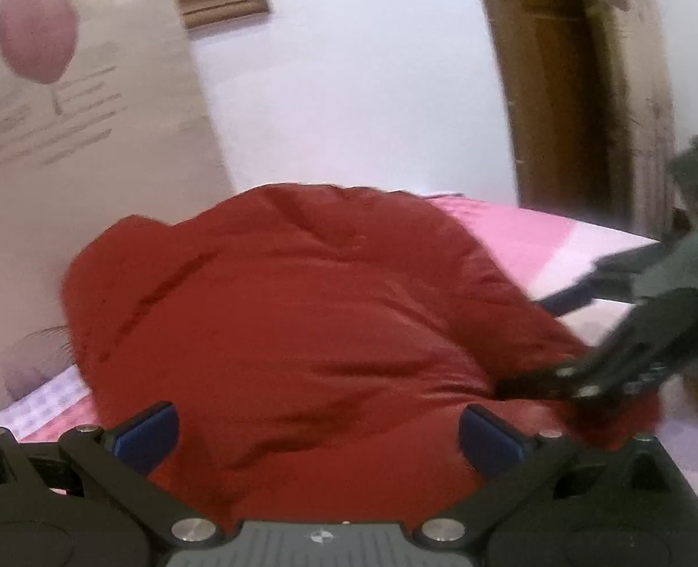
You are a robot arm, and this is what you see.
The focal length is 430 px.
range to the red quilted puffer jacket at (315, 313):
0.22 metres
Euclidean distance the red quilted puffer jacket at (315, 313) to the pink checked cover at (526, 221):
0.40 metres
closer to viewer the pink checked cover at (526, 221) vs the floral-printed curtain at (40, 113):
the floral-printed curtain
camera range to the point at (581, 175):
1.11 metres
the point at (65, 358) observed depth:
0.42 metres
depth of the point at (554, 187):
1.02 metres
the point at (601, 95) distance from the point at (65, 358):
1.44 metres
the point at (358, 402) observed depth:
0.18 metres
